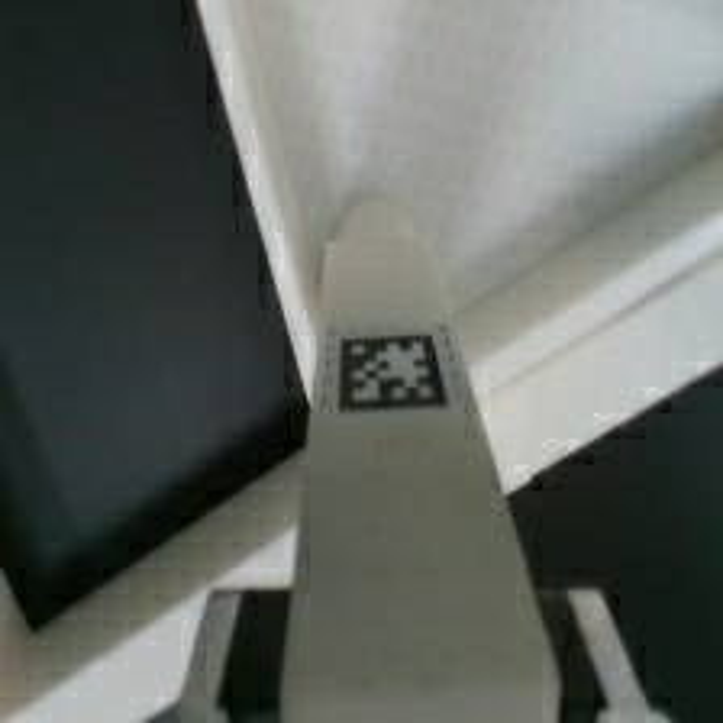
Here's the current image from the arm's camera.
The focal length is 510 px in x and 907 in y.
A straight line from the spot at (x=682, y=463) to the tabletop at pixel (x=485, y=130) would be 4.3 inches long.
A straight line from the spot at (x=256, y=556) to the spot at (x=595, y=508) would be 5.2 inches long.
A straight line from the spot at (x=702, y=466) to the spot at (x=172, y=466) would be 8.1 inches long.
A straight line from the spot at (x=692, y=569) to the spot at (x=153, y=279) would be 8.7 inches long.
The distance from the camera to the spot at (x=692, y=569) minus the distance to the tabletop at pixel (x=485, y=130) comes out to 1.6 inches.
